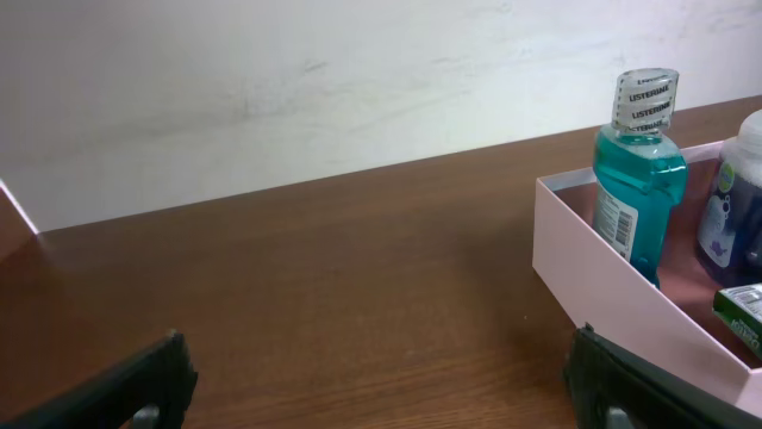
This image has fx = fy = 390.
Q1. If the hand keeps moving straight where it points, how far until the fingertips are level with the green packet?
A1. Still 14.1 cm.

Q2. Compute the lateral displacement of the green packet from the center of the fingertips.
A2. 24.5 cm right, approximately.

